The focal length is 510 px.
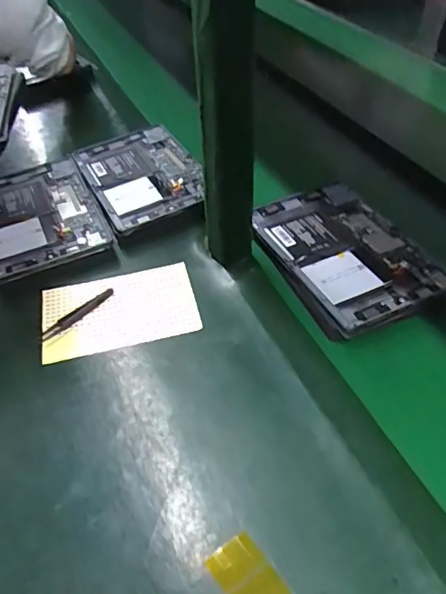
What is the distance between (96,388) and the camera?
55.7cm

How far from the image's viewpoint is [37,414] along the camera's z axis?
0.539m

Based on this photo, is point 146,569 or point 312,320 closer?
point 146,569

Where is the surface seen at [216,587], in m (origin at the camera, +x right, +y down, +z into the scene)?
(-0.005, 0.232, 0.401)

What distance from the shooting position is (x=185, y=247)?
27.66 inches

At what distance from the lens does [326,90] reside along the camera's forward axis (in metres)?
1.389

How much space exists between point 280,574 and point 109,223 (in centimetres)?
51.0

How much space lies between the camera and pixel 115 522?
1.472 feet

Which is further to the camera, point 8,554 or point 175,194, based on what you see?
point 175,194

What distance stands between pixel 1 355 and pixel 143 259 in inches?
8.66

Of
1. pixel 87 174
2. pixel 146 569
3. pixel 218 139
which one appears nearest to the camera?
pixel 146 569

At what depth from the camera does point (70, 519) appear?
45.3 cm

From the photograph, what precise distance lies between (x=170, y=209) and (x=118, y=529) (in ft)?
1.458

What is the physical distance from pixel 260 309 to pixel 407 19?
3.917 ft

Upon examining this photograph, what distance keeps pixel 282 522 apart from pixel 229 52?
1.372 feet

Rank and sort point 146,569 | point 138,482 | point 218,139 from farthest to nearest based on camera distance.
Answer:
point 218,139, point 138,482, point 146,569

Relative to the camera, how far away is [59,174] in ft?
2.802

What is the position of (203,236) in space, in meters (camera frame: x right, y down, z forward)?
(-0.027, -0.084, 0.718)

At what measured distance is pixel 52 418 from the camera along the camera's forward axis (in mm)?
534

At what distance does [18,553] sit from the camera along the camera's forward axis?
17.13 inches

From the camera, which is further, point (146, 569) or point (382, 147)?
point (382, 147)

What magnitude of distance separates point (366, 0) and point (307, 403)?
1166mm

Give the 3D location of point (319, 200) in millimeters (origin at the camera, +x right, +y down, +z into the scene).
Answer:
(140, -140, 746)
